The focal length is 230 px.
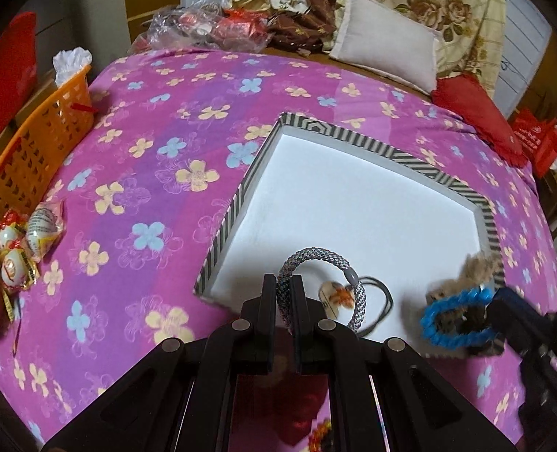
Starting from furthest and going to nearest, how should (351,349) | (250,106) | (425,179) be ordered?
(250,106)
(425,179)
(351,349)

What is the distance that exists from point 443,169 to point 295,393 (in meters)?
0.385

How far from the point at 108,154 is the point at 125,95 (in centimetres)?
18.1

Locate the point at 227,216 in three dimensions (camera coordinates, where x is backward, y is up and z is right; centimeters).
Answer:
(-17.3, 0.7, -4.0)

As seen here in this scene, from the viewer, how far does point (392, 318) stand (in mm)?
177

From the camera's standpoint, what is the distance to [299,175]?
24.4 centimetres

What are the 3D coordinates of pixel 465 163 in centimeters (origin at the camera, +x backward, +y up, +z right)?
(-32.9, 13.0, 38.0)

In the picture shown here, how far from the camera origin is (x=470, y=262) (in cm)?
20.1

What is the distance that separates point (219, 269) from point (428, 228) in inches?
9.42

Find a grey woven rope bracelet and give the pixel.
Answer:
[322,288]

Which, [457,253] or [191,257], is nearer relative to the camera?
[191,257]

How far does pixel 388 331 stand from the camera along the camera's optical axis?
0.170m

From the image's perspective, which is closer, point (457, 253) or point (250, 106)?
point (457, 253)

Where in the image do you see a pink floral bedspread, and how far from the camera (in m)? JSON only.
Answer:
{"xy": [137, 194], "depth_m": 0.211}

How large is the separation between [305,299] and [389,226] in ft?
0.570

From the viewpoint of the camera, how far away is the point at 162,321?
16.1 centimetres

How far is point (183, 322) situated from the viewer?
0.534ft

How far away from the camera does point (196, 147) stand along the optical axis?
25.9cm

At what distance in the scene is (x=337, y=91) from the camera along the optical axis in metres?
0.373
